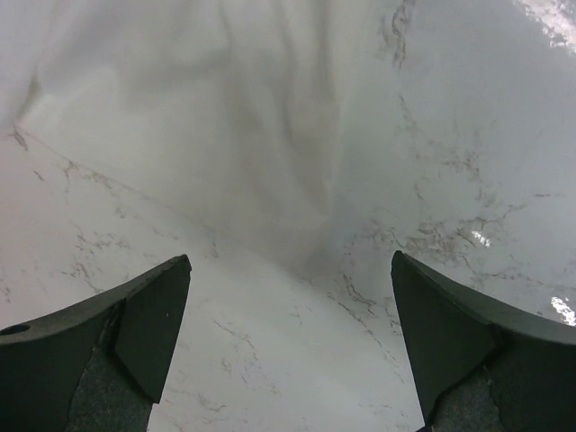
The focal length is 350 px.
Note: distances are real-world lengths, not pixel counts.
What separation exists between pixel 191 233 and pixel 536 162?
0.525ft

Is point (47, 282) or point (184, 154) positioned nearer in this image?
point (184, 154)

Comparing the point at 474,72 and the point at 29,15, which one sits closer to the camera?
the point at 474,72

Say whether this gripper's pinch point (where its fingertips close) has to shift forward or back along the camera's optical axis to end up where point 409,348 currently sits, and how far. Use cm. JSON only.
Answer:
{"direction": "back", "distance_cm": 2.3}

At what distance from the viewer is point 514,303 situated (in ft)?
0.511

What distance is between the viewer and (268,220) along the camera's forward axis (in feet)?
0.567

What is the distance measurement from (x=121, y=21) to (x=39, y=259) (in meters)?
0.162

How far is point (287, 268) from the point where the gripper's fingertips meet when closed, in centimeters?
3.2

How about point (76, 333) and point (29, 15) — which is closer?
point (76, 333)

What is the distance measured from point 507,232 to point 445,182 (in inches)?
1.32

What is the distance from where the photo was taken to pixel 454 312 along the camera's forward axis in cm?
9.0

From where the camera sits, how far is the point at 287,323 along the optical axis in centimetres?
19.3

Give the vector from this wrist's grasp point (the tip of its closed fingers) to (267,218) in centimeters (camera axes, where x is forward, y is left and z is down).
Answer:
(2.3, 1.1, -1.8)

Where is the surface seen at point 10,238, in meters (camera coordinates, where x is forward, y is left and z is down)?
(0.227, 0.184, 0.013)

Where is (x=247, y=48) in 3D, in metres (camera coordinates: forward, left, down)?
(0.146, 0.019, -0.070)

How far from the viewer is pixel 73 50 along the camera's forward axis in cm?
16.7

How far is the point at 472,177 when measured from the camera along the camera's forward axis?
14.2cm

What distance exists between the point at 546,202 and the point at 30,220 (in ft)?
0.901

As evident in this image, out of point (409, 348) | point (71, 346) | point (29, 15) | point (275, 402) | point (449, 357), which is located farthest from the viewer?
point (275, 402)

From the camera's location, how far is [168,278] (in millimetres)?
123

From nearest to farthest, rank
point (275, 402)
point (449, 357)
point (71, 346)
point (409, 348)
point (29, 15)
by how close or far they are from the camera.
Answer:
point (71, 346) → point (449, 357) → point (409, 348) → point (29, 15) → point (275, 402)

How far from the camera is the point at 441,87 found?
0.133 metres

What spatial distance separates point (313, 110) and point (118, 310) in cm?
10.5

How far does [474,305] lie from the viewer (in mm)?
88

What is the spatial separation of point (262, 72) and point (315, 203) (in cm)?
6.2

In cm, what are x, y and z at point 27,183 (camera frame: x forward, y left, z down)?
(20.6, 15.7, -2.0)

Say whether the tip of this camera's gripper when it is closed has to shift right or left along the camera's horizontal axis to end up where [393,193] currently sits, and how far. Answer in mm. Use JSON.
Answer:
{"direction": "right", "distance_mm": 45}
